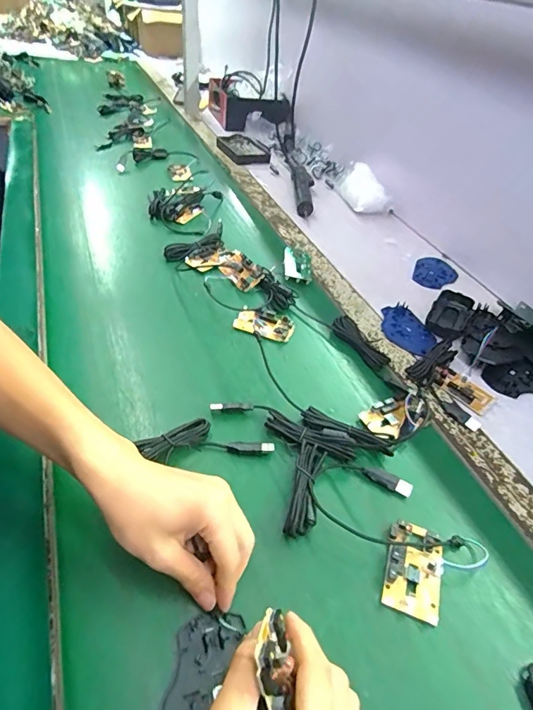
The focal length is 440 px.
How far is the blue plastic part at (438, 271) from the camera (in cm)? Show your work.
Edge pixels: (412, 275), (458, 275)
True size ≈ 8.1 cm
Size in the image = 458 − 412 = 46 px
Depth = focal length × true size / size in the image = 440 × 8.1 / 46 = 77.5 cm
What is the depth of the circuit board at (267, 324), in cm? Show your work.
Edge pixels: (235, 318), (293, 333)
True size ≈ 8.2 cm
Size in the image = √((293 − 235)² + (333 − 318)²) = 60 px
Depth = focal length × true size / size in the image = 440 × 8.2 / 60 = 60.1 cm
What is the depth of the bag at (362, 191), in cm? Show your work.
Edge pixels: (352, 165), (386, 212)
True size ≈ 12.7 cm
Size in the image = √((386 − 352)² + (212 − 165)²) = 58 px
Depth = focal length × true size / size in the image = 440 × 12.7 / 58 = 96.3 cm
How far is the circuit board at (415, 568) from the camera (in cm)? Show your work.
Edge pixels: (421, 527), (408, 616)
True size ≈ 7.6 cm
Size in the image = √((421 − 408)² + (616 − 527)²) = 90 px
Depth = focal length × true size / size in the image = 440 × 7.6 / 90 = 37.2 cm
